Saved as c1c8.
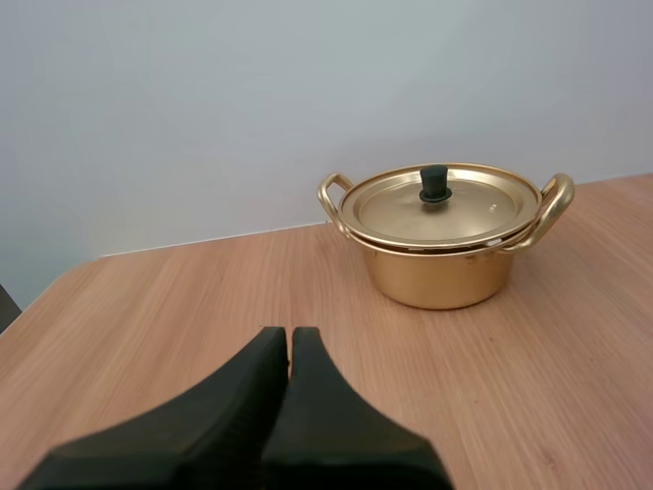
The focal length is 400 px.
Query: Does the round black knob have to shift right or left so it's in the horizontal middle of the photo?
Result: left
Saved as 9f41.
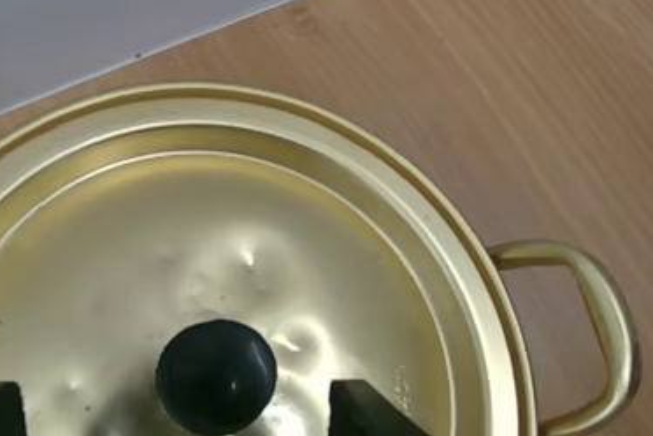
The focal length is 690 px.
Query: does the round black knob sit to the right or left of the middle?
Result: left
